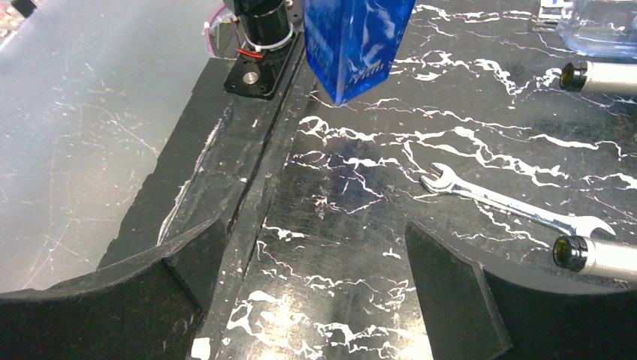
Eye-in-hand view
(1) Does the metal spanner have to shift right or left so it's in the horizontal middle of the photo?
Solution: left
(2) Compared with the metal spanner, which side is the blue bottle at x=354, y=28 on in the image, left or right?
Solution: left
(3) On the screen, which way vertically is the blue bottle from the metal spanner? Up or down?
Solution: up
